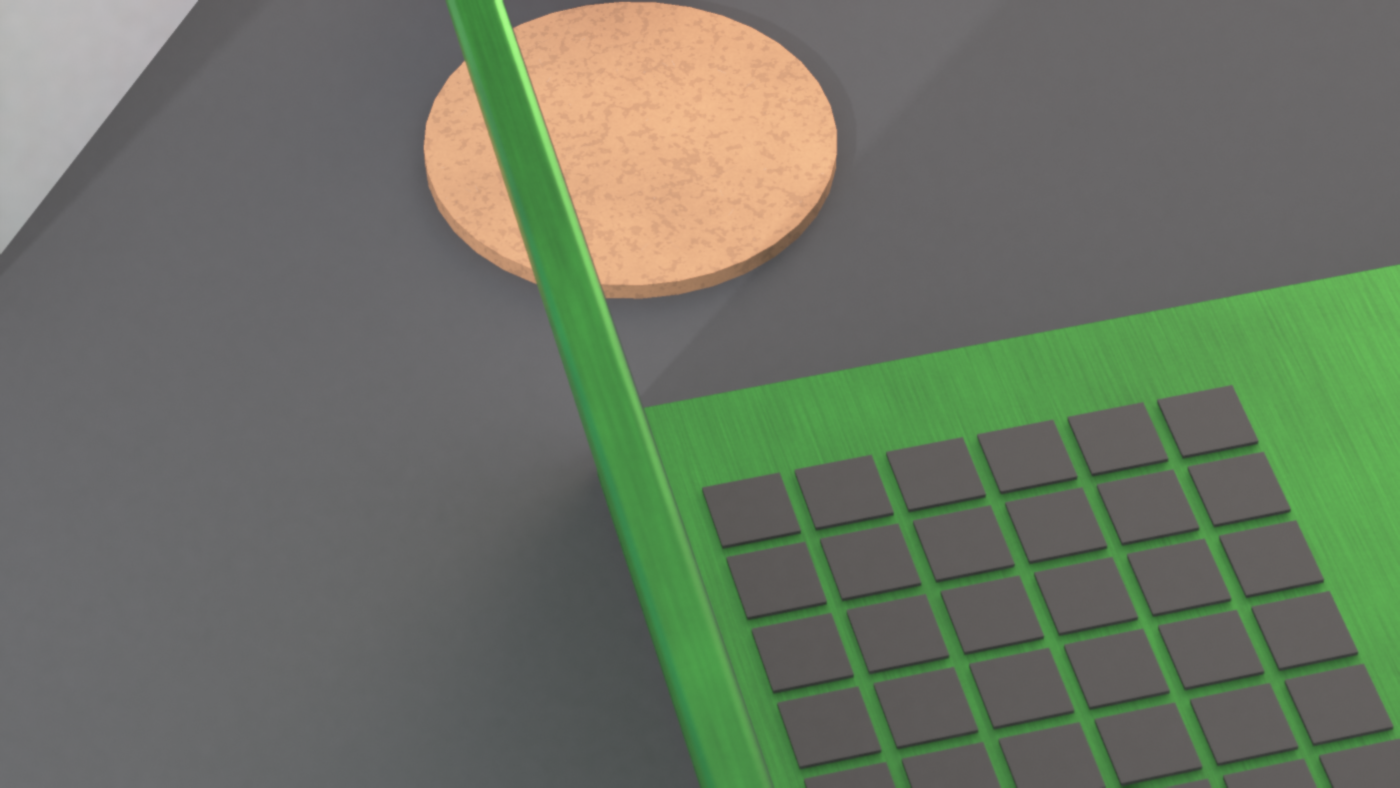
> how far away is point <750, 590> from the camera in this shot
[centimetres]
85.5
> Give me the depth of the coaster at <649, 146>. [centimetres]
95.5
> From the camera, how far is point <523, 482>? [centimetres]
89.3
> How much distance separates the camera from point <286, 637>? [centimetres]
86.5
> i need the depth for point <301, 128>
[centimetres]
96.5
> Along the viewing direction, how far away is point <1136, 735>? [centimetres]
83.0
